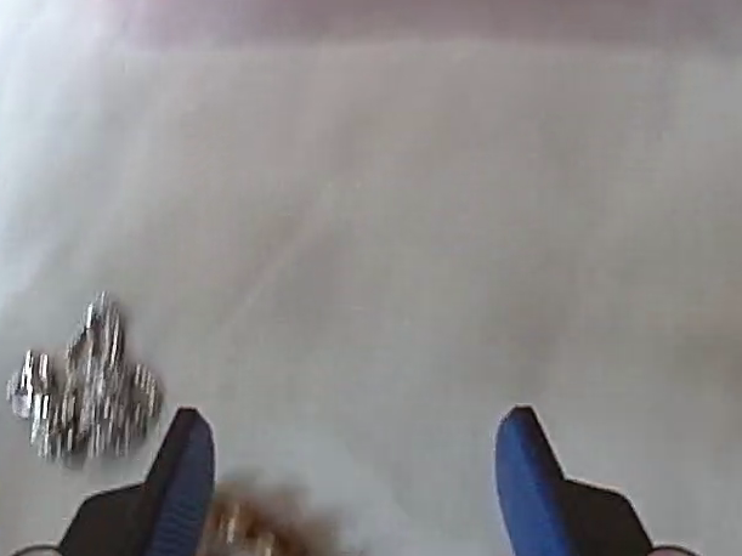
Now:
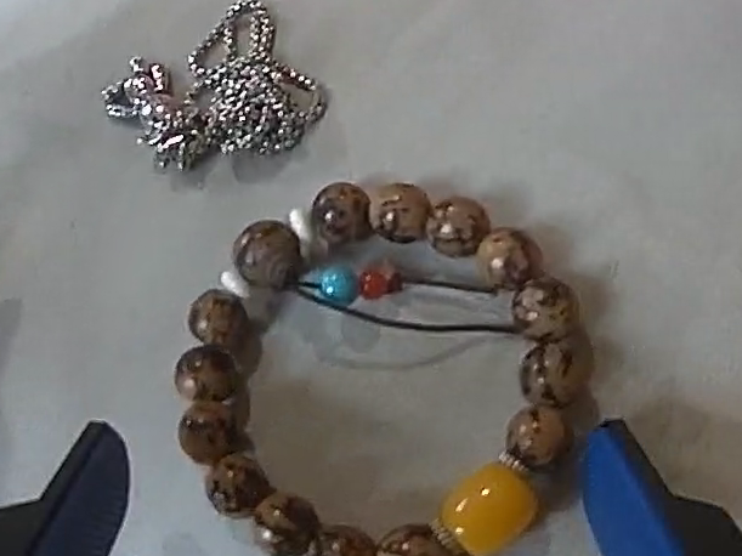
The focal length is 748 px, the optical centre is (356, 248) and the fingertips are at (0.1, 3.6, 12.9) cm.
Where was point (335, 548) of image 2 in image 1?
out of view
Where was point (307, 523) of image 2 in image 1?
out of view
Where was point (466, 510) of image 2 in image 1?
out of view
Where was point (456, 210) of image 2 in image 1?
[239, 508]
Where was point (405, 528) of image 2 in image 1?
out of view
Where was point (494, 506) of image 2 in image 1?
out of view
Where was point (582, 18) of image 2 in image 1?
[366, 303]
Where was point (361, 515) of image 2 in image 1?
out of view
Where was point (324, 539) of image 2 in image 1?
out of view
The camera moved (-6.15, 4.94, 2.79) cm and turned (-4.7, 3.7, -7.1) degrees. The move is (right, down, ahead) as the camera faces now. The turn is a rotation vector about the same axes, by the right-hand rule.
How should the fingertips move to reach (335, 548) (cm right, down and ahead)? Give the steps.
Same point in image 1: out of view, so can't triangulate
Estimated depth ≈ 11.4 cm
Right of the camera ≈ -0.3 cm
Down from the camera ≈ 4.8 cm
From the fingertips = (right, down, depth) - fingertips = (-0.3, 4.8, 11.4) - (0.1, 3.6, 12.9) = (-0.4, 1.2, -1.5) cm
Would closing now pinch that exact spot? yes
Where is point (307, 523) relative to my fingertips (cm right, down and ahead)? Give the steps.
Same point in image 1: out of view, so can't triangulate
Estimated depth ≈ 11.9 cm
Right of the camera ≈ -0.8 cm
Down from the camera ≈ 4.6 cm
From the fingertips = (right, down, depth) - fingertips = (-0.8, 4.6, 11.9) - (0.1, 3.6, 12.9) = (-0.9, 1.0, -1.0) cm
Would closing now pinch that exact spot? yes
